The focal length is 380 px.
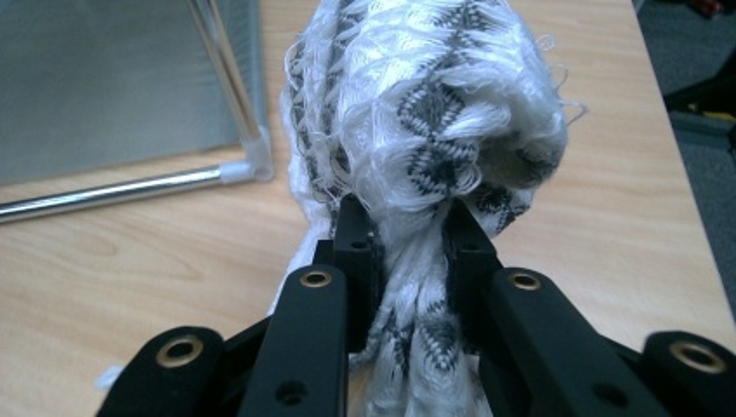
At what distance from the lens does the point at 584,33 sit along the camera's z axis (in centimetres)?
29.6

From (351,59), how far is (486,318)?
63 mm

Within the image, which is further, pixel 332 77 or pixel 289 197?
pixel 289 197

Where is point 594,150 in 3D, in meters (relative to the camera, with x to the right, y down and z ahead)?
(0.131, -0.033, 0.216)

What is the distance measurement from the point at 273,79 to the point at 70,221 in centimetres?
15.4

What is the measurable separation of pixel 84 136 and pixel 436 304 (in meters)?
0.263

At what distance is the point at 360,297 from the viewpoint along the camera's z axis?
0.081m

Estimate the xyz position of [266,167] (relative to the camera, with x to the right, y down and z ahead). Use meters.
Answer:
(-0.056, -0.023, 0.210)

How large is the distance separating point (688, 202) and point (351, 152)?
19.8 centimetres

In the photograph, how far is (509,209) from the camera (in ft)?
0.310

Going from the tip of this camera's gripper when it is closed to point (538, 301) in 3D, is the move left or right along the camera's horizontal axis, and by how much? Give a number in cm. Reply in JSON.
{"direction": "right", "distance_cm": 2.2}

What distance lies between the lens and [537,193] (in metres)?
0.198

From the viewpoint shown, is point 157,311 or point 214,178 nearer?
point 157,311

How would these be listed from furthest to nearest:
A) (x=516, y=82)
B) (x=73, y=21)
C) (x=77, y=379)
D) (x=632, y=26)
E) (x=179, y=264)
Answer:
(x=73, y=21) → (x=632, y=26) → (x=179, y=264) → (x=77, y=379) → (x=516, y=82)

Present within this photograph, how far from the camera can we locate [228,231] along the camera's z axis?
0.628 ft

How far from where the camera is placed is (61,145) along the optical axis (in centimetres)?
23.7

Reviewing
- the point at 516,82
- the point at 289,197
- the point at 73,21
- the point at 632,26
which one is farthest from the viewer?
the point at 73,21

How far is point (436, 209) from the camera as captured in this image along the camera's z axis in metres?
0.082

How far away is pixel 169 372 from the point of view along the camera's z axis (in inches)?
2.12

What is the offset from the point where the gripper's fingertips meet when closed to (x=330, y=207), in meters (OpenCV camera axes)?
(-0.020, -0.007, 0.001)

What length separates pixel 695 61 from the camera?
4.409 ft

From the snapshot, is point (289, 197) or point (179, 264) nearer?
point (179, 264)

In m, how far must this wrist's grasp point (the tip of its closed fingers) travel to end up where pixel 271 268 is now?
0.087

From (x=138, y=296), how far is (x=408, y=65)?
164 millimetres

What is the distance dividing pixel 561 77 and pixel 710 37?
1.758m

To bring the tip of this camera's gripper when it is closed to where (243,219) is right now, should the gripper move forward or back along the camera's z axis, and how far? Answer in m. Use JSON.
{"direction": "forward", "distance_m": 0.083}

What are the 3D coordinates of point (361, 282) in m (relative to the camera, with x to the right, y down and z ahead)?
(-0.001, 0.016, 0.080)
